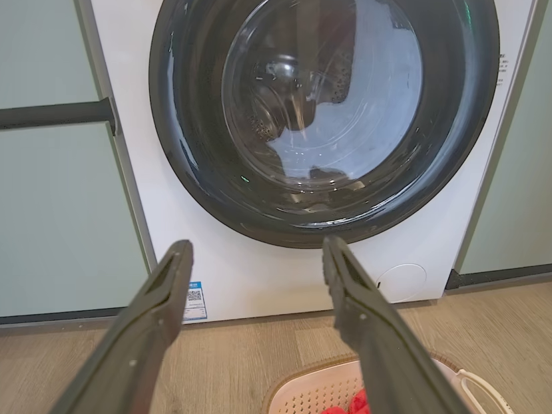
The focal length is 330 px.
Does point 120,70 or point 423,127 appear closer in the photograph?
point 120,70

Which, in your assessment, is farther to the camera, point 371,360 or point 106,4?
point 106,4

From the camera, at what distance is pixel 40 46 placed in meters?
0.406

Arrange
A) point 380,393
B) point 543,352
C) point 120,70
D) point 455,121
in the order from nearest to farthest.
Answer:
point 380,393 < point 120,70 < point 455,121 < point 543,352

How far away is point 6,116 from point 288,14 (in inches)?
16.59

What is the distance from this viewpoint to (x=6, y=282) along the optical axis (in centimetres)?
60.0

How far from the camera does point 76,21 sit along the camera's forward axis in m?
0.396

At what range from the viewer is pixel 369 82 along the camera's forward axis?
49.3 centimetres

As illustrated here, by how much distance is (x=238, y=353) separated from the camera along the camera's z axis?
2.184 feet

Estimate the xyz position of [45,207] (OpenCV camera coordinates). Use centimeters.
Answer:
(-38.4, 0.2, 52.8)

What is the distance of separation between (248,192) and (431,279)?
46.0 centimetres

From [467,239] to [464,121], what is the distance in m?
0.302

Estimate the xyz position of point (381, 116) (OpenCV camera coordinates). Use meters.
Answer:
(0.166, -0.143, 0.520)

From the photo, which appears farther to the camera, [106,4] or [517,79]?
[517,79]

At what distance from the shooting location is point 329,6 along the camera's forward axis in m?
0.429

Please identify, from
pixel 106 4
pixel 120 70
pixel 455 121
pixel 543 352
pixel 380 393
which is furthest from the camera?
pixel 543 352

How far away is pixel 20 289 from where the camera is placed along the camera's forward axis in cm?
61.3

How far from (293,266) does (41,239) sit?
0.459m

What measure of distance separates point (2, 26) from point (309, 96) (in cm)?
41.6

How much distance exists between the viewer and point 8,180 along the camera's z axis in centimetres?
49.6

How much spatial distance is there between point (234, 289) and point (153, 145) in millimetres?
328

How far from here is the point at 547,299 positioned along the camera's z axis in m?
0.782

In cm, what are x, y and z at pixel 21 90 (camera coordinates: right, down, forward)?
(-35.1, -16.2, 43.0)
